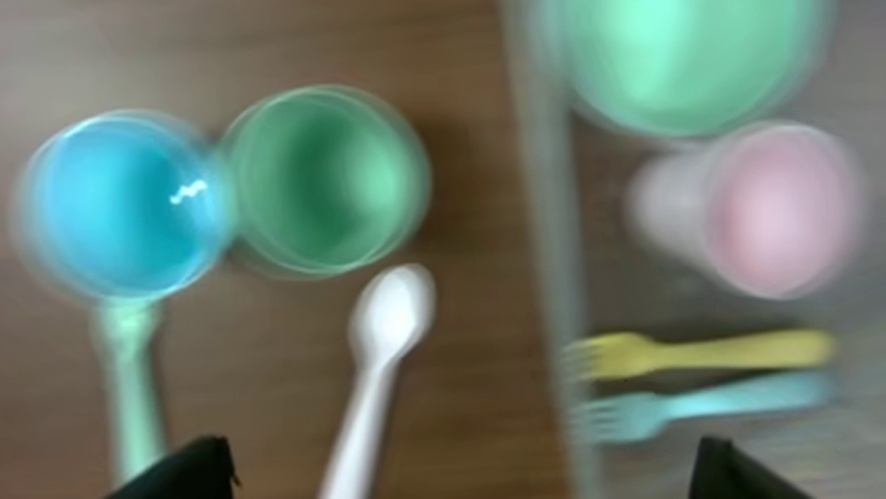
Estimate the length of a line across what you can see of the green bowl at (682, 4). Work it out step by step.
True size ≈ 16.3 cm
Edge pixels: (535, 10), (830, 10)
Apparent size = 830 − 535 = 295 px
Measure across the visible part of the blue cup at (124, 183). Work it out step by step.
True size ≈ 7.7 cm
Edge pixels: (124, 112), (124, 297)
Apparent size = 297 − 112 = 185 px
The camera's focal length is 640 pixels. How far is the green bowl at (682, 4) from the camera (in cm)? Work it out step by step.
Distance = focal length × true size ÷ apparent size = 640 × 16.3 ÷ 295 = 35.4 cm
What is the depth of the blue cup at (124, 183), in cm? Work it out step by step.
Distance = focal length × true size ÷ apparent size = 640 × 7.7 ÷ 185 = 26.6 cm
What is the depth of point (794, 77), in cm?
35.0
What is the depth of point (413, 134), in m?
0.342
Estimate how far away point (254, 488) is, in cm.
36.5
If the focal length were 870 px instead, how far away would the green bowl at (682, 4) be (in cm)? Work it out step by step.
Distance = focal length × true size ÷ apparent size = 870 × 16.3 ÷ 295 = 48.1 cm
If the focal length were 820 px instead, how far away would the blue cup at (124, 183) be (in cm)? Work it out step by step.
Distance = focal length × true size ÷ apparent size = 820 × 7.7 ÷ 185 = 34.1 cm
